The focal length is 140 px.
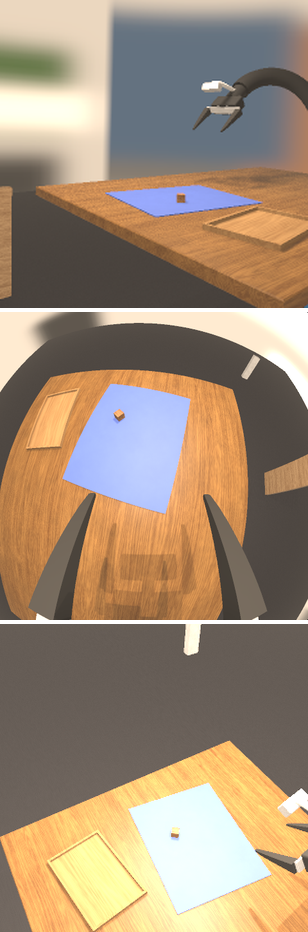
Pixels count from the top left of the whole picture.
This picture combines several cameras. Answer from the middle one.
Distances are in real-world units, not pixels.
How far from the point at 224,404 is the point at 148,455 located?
1.095 feet

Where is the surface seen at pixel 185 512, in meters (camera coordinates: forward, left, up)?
(0.305, -0.074, -0.110)

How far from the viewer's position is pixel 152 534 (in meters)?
0.29

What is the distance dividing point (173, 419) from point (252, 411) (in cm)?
197.2

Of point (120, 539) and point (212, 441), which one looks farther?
point (212, 441)

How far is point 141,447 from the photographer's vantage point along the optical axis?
0.34 metres

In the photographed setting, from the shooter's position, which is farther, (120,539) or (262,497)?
(262,497)

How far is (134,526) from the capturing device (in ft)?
0.95

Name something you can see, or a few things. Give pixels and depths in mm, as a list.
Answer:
- tray (52, 420): 359 mm
- block (119, 415): 344 mm

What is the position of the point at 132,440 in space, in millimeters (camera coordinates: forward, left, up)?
(348, 55, 65)

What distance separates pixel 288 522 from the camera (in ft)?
3.71

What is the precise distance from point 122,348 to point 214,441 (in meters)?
2.77

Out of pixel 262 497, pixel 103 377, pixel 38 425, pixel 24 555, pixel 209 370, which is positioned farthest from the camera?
pixel 209 370

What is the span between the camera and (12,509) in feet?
0.88

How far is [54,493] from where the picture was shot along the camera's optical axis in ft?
0.98

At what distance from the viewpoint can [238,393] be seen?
166.6 cm

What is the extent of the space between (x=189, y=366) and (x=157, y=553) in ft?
7.92

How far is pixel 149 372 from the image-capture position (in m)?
0.44
